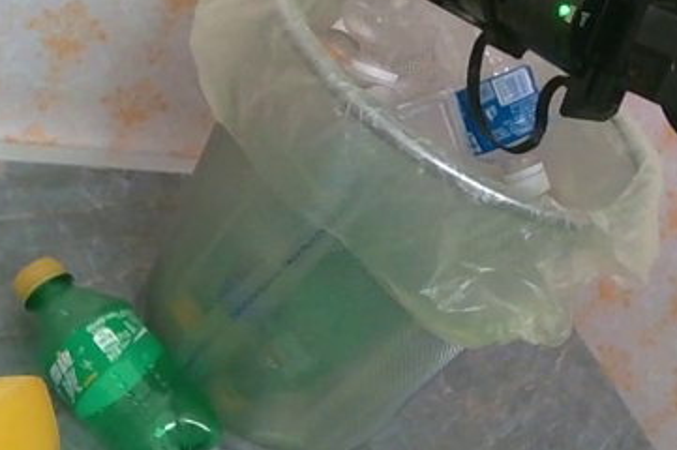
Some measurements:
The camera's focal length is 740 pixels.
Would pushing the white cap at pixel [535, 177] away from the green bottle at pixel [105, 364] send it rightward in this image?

yes

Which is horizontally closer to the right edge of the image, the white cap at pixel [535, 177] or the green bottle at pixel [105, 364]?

the white cap

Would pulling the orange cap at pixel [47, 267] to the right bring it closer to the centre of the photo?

yes

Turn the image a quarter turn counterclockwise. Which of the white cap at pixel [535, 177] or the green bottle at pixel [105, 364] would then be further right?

the green bottle

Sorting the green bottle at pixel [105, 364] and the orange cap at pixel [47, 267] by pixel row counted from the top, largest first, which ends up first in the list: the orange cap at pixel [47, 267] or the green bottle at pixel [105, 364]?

the green bottle

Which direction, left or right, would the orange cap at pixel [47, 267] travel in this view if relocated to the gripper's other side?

right

